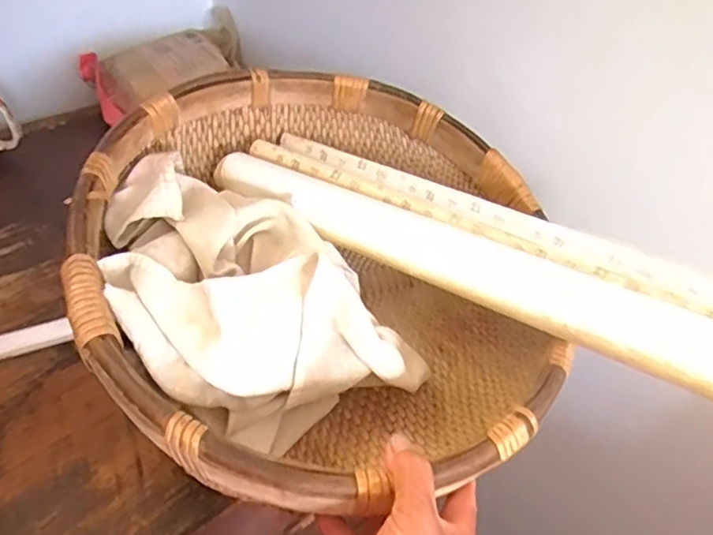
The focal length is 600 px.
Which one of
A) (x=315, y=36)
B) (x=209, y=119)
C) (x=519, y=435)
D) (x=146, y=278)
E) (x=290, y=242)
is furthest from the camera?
(x=315, y=36)

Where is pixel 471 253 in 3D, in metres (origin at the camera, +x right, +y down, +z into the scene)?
(0.091, -0.011, 0.475)

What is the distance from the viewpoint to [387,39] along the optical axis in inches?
44.40

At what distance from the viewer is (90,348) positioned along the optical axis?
378 millimetres

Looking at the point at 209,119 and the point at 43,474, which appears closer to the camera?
the point at 43,474

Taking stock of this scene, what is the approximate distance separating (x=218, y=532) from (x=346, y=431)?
0.135m

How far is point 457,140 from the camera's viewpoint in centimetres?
59.7

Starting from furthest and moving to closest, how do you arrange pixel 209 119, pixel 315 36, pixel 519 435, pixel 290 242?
pixel 315 36
pixel 209 119
pixel 290 242
pixel 519 435

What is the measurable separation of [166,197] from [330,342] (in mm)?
178

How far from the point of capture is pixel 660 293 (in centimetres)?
42.8

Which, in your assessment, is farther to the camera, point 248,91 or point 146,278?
point 248,91

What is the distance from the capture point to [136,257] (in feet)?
1.478

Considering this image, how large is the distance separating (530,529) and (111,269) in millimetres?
953

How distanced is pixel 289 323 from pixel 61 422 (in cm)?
21.6

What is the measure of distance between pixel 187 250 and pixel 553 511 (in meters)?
0.908

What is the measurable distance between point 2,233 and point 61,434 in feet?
0.965

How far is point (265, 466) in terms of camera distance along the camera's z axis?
1.127 ft

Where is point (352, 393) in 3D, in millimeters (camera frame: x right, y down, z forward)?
(-4, 105, 502)

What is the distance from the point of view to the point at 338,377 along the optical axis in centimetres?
44.5

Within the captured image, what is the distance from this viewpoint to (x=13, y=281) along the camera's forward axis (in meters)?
0.612

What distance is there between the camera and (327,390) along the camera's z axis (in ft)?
1.469

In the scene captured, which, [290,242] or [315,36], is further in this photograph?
[315,36]

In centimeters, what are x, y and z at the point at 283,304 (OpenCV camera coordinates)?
(-5.2, 2.6, 43.1)
